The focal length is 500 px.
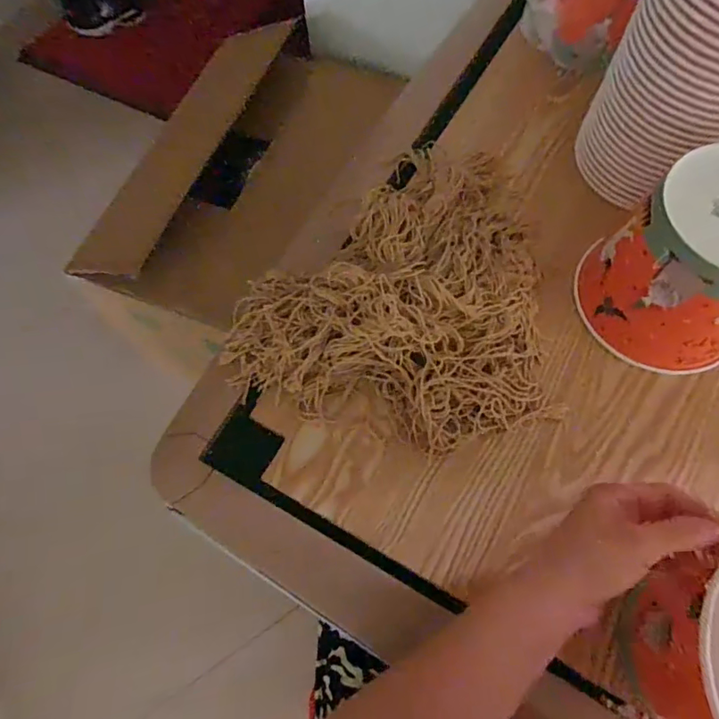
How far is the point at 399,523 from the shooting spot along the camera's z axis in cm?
42.5

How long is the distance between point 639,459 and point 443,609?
21.5 cm

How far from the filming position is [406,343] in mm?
435

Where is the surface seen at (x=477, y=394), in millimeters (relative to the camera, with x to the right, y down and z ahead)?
(102, 31, 432)

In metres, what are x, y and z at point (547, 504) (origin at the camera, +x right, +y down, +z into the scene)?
(0.162, 0.125, 0.430)

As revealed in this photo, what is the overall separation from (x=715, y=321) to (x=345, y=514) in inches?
13.37

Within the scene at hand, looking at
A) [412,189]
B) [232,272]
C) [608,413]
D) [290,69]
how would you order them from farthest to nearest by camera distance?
[290,69] → [232,272] → [412,189] → [608,413]

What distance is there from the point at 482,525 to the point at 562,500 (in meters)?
0.07

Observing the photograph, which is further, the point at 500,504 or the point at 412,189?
the point at 412,189

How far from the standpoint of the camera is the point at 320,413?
1.498 feet

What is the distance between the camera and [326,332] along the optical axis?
434 millimetres

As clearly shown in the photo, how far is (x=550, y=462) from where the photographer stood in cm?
44.0

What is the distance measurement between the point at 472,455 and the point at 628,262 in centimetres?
21.2

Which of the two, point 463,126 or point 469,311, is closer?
point 469,311

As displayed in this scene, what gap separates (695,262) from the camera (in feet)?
1.20

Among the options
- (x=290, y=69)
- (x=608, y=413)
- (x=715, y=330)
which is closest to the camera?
(x=715, y=330)

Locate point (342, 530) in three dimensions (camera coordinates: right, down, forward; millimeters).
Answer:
(-14, 145, 425)

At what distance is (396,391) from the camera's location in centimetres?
45.2

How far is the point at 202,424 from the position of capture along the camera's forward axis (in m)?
0.46

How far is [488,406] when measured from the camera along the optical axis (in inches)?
16.82

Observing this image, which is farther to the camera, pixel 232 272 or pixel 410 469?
pixel 232 272

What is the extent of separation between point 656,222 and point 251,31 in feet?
2.62

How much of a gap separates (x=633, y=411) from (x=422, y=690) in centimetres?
29.6
